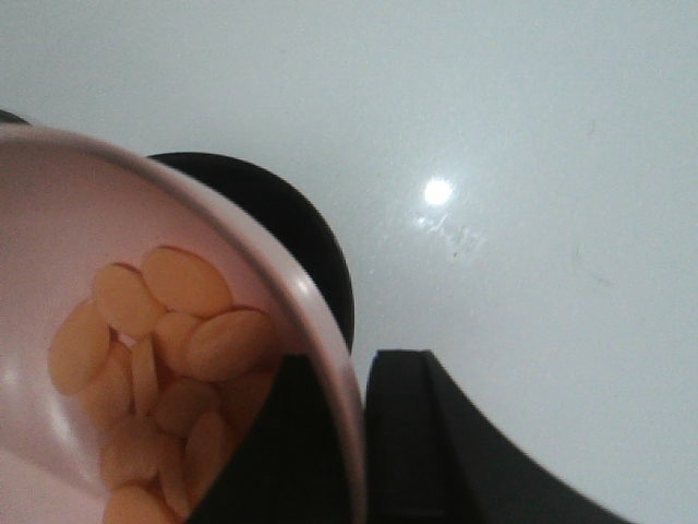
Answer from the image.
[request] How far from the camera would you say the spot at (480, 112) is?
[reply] Roughly 15.1 in
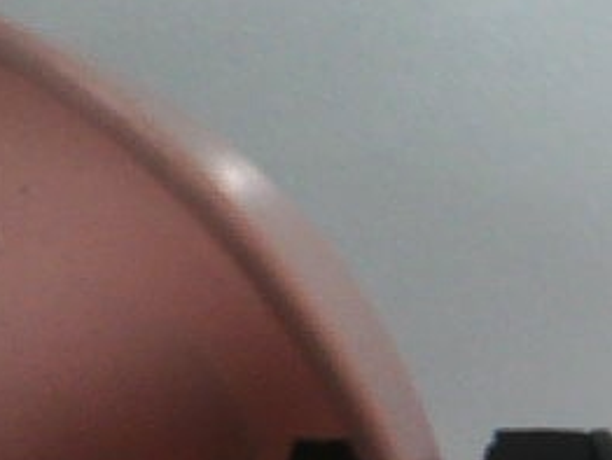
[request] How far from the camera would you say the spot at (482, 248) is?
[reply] Roughly 12.2 in
